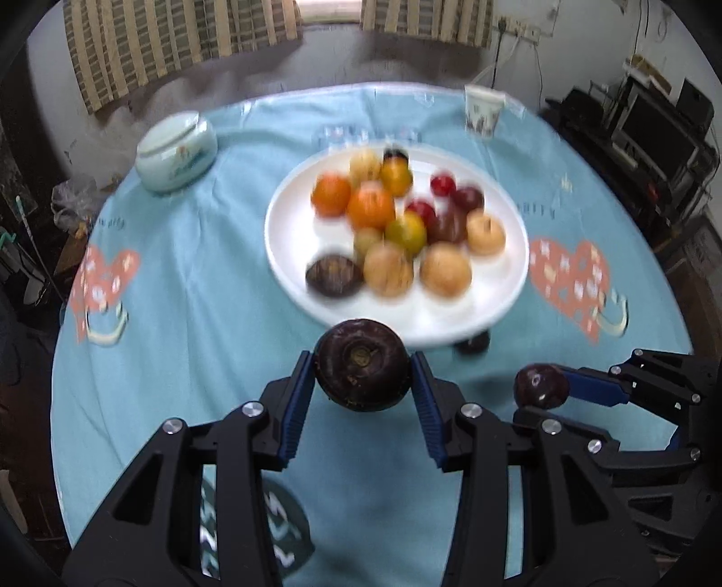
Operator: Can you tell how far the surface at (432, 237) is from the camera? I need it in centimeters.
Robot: 23.7
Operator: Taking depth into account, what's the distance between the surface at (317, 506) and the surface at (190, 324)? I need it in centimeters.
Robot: 18.8
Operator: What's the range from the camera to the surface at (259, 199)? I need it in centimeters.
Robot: 30.3
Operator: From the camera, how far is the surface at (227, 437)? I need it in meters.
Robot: 0.062
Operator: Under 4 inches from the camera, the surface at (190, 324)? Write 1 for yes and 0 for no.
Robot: 0
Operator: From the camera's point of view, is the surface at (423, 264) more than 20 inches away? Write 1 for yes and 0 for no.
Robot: 0
